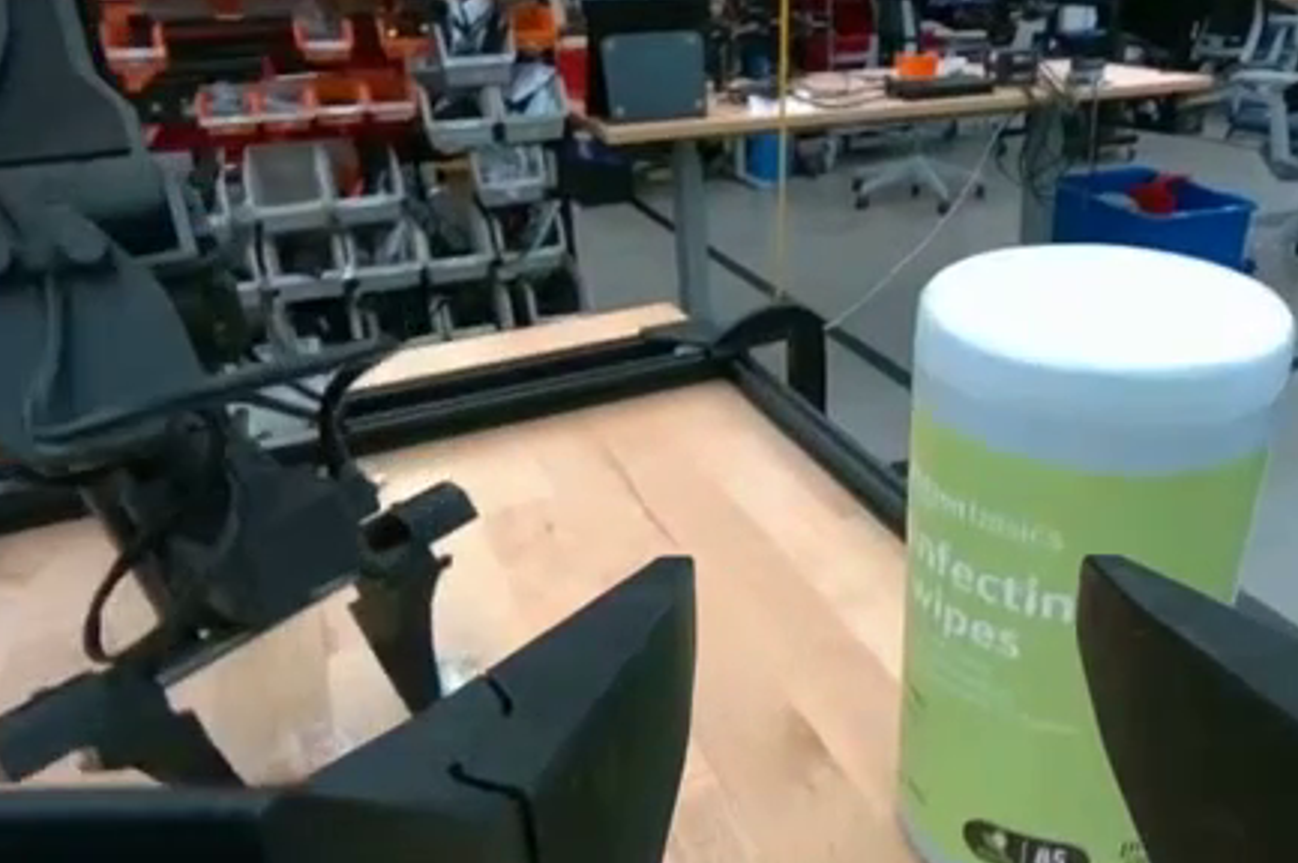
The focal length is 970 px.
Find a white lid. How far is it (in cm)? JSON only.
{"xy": [1125, 334], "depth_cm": 25.5}
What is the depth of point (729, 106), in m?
2.387
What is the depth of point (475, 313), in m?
2.279
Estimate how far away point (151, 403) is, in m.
0.283
